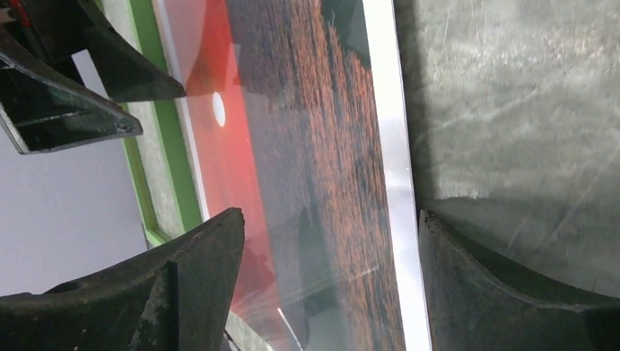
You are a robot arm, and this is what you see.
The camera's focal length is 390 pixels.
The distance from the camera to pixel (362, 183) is 17.3 centimetres.
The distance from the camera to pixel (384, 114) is 15.0 centimetres.
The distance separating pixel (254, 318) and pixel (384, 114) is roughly 26.1 centimetres.
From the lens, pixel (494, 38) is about 10.8 centimetres away.
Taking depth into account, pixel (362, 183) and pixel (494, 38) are 8.4 centimetres apart.
